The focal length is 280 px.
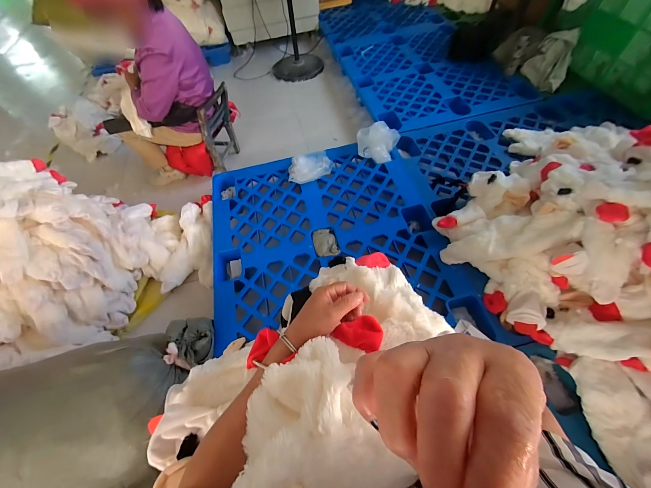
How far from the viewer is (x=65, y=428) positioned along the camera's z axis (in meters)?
0.769

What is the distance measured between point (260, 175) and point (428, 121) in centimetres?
107.8

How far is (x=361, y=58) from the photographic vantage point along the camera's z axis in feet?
7.248

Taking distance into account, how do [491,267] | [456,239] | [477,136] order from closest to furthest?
[491,267] → [456,239] → [477,136]

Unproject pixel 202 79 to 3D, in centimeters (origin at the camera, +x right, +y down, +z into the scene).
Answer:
(-58.1, -77.8, 131.7)

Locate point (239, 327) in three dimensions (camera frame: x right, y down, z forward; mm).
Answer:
(-321, 313, 1049)

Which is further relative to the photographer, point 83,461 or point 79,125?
point 79,125

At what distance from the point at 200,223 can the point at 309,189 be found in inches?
22.71

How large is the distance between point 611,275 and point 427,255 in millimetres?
536

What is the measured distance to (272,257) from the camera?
122.6 cm

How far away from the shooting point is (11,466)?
73.5 centimetres

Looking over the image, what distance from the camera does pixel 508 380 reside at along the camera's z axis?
118mm

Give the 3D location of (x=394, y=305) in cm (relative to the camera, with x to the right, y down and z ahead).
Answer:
(11.9, 10.6, 47.8)

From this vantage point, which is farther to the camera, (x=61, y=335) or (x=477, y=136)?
(x=477, y=136)

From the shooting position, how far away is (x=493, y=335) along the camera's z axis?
3.174 ft

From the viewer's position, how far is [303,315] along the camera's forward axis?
40.5cm

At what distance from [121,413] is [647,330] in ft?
4.668

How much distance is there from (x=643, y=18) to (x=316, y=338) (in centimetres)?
282.9

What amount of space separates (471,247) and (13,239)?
65.63 inches

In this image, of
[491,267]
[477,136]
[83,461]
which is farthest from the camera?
[477,136]

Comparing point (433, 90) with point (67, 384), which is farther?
point (433, 90)

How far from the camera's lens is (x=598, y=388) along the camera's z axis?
0.752 m

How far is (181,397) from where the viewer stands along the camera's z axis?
52.6cm
